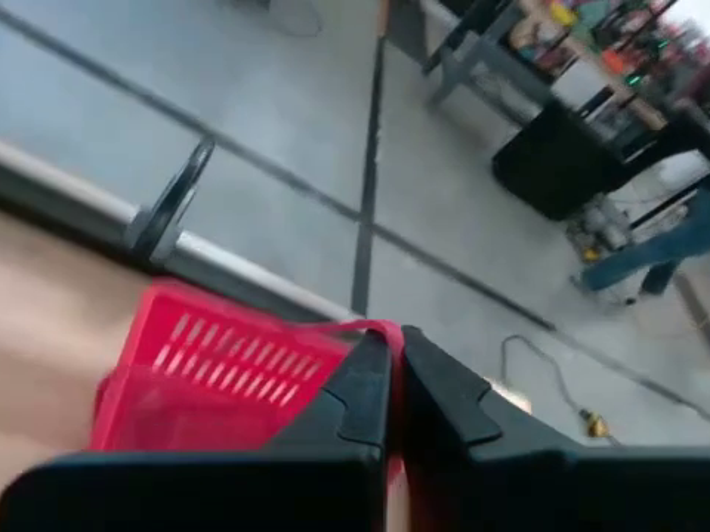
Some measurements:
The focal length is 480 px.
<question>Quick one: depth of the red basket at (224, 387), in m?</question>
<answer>Looks like 0.25 m.</answer>
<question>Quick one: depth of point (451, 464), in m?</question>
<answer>Looks like 0.06 m.</answer>
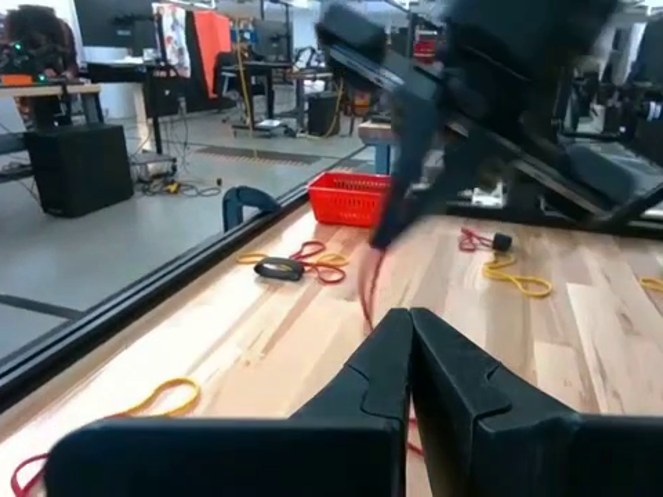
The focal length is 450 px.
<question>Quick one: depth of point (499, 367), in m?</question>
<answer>Looks like 0.07 m.</answer>
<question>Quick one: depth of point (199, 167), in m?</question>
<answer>Looks like 4.59 m.</answer>
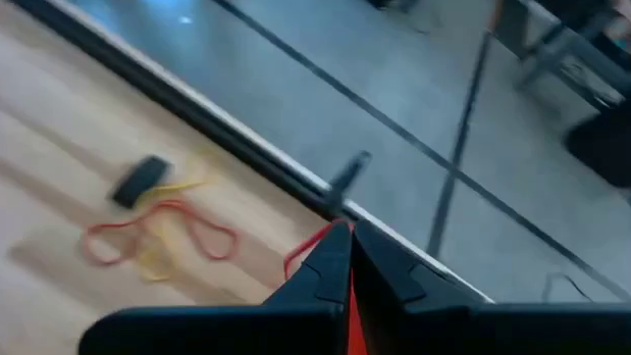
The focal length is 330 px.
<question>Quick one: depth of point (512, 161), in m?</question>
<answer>Looks like 2.23 m.</answer>
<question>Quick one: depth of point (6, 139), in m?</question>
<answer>Looks like 0.28 m.</answer>
